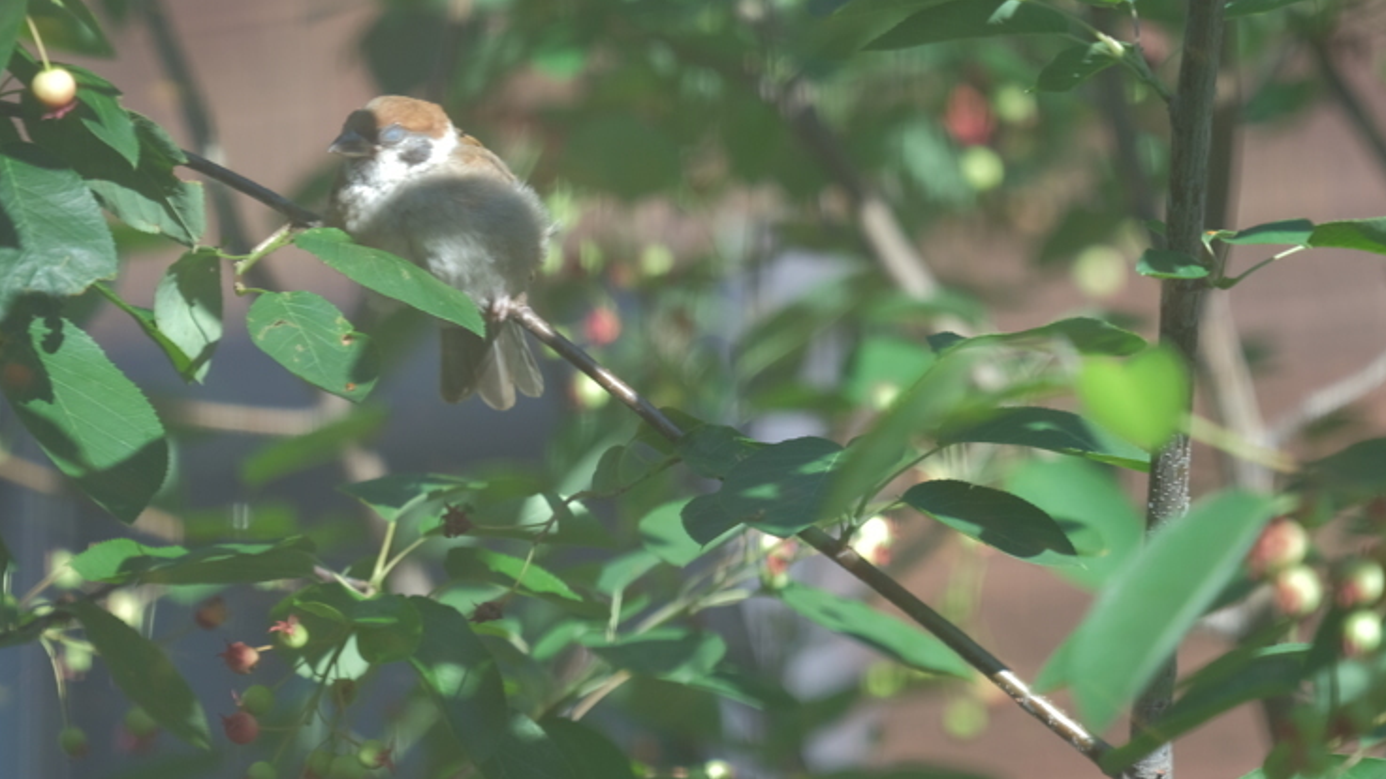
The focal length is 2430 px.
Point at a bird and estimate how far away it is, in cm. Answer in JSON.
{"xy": [448, 234], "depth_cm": 89.6}
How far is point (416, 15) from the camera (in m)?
1.112
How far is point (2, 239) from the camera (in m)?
0.581
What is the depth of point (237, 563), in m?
0.612
